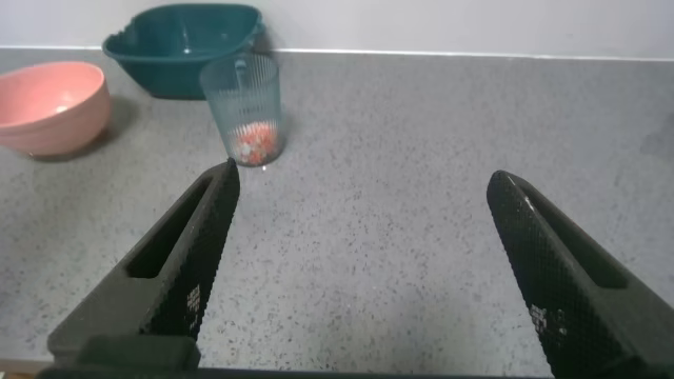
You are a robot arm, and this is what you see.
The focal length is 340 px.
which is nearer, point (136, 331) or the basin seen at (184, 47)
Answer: point (136, 331)
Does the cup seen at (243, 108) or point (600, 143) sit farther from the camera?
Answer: point (600, 143)
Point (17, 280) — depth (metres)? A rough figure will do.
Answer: 0.31 m
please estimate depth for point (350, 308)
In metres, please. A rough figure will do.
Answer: 0.29 m
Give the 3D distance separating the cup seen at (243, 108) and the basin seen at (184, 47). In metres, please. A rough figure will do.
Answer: 0.35 m
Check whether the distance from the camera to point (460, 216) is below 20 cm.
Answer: no
